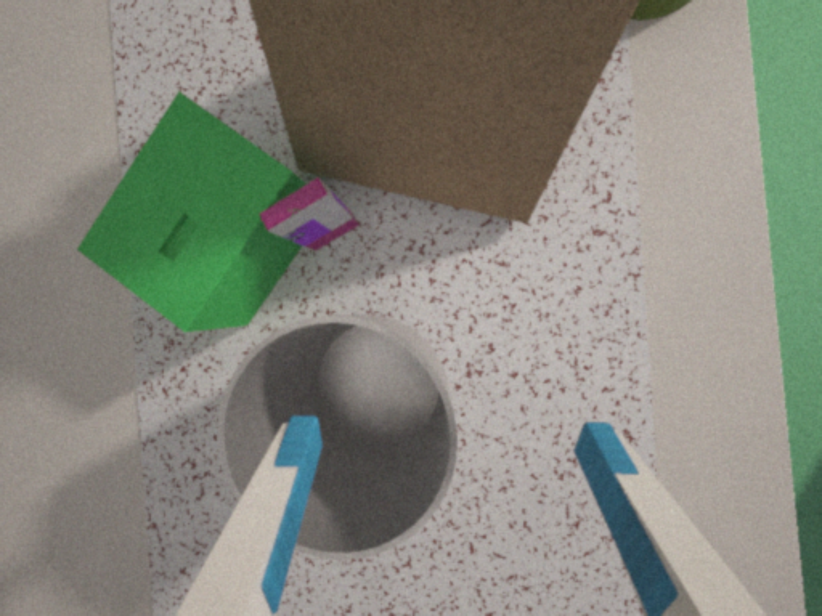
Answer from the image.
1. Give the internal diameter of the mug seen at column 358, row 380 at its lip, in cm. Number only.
7
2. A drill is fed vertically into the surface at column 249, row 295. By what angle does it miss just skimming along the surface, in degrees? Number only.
0
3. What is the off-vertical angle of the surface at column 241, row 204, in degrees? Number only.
90
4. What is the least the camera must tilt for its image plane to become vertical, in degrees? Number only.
85
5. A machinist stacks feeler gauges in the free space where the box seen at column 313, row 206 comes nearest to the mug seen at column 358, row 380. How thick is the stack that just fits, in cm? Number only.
4
